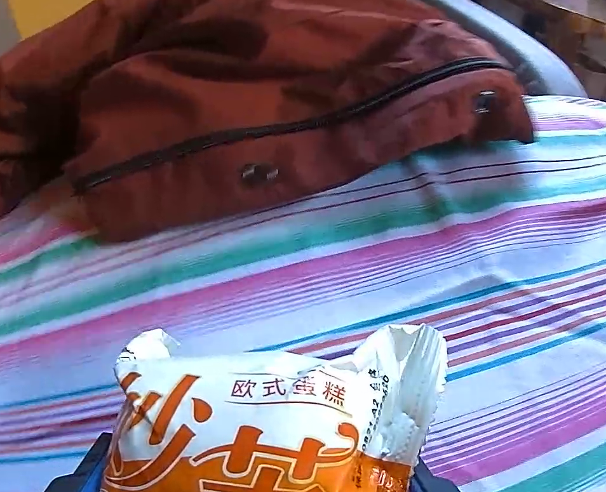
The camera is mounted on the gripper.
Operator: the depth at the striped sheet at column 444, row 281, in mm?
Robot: 158 mm or so.
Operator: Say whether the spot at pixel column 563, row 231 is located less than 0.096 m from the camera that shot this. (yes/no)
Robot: No
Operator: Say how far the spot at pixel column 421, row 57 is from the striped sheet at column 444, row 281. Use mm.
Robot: My estimate is 125 mm.
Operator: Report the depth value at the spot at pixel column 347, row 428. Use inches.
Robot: The spot at pixel column 347, row 428 sits about 3.1 in away.
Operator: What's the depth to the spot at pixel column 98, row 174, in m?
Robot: 0.195 m, roughly.
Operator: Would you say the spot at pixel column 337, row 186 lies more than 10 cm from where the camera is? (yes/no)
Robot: Yes
